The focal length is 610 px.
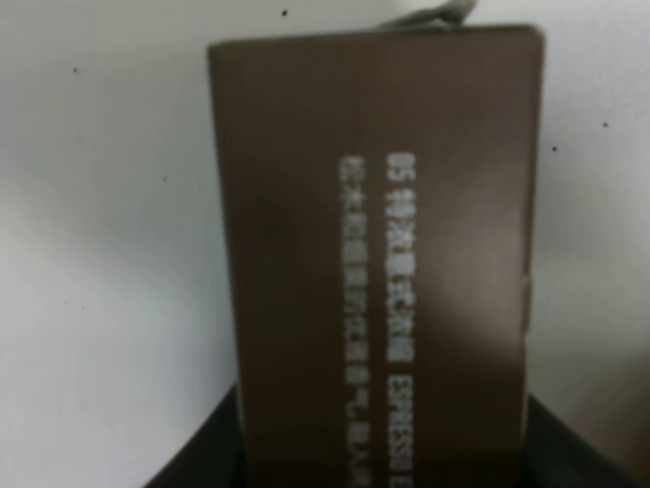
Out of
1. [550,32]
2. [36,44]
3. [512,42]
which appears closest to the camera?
[512,42]

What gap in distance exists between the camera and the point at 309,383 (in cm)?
8.0

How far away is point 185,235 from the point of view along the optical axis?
0.158m

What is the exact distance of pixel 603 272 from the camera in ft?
0.457

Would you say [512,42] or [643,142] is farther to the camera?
[643,142]

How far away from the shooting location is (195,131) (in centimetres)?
14.9

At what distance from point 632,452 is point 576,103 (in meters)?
0.086

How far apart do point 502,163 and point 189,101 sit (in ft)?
0.314

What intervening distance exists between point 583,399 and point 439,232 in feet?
0.319

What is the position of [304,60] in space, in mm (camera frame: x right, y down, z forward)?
(-2, -21, 69)

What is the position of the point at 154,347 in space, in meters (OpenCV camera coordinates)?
(-0.047, 0.028, 0.170)

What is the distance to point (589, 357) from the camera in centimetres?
14.6

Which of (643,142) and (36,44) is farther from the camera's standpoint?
(36,44)

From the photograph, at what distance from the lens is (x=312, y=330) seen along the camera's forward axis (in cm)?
7.8

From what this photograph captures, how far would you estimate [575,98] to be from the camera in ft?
0.425

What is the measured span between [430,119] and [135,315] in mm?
122

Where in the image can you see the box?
(381, 264)

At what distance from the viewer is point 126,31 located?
5.73 inches
